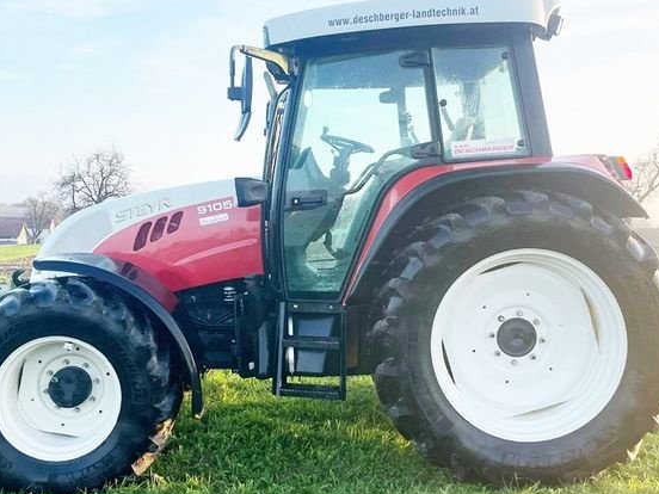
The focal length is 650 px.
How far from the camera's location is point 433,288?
10.9 feet

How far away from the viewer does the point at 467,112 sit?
356 cm

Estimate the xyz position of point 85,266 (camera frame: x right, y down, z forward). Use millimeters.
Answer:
(-1295, 103, 3438)

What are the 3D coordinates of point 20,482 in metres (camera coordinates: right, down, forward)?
(-1.54, 1.18, 3.26)

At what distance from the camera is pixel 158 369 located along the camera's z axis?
3.30 metres

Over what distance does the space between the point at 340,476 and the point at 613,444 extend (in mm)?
1383

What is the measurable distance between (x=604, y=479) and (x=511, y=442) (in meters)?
0.49

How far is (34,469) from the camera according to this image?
130 inches

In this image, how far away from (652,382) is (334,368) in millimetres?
1606

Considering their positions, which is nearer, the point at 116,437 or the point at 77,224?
the point at 116,437

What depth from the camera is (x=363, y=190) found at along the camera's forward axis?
11.9 ft

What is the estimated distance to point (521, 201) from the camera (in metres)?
3.29

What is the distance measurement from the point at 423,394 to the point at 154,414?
136cm

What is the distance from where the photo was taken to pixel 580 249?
3320mm

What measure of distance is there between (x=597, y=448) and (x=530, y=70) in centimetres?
199

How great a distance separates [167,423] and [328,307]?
1.06m

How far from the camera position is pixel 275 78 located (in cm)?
405

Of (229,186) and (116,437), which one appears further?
(229,186)

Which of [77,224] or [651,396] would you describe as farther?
[77,224]

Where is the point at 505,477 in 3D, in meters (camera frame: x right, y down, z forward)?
(0.88, 1.15, 3.28)

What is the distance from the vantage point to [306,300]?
3.74 meters
